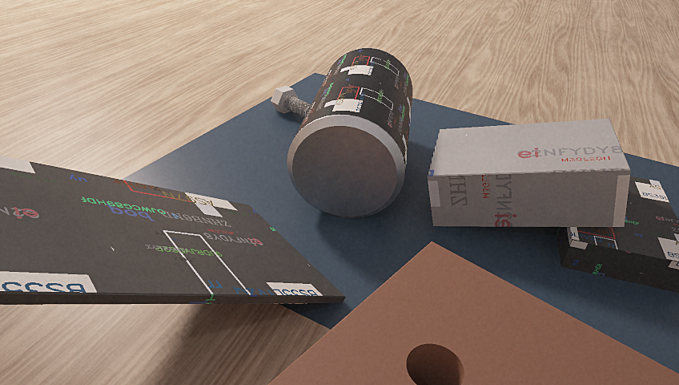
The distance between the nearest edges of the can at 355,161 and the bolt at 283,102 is 1.4 cm.
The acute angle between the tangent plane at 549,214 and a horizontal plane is 90°.
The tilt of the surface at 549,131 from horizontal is 15°.
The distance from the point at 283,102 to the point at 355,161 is 15.5 cm.
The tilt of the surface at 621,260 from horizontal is 90°.
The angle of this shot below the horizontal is 34°.
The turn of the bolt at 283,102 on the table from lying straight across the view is 46°.
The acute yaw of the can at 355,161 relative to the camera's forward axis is 7°.
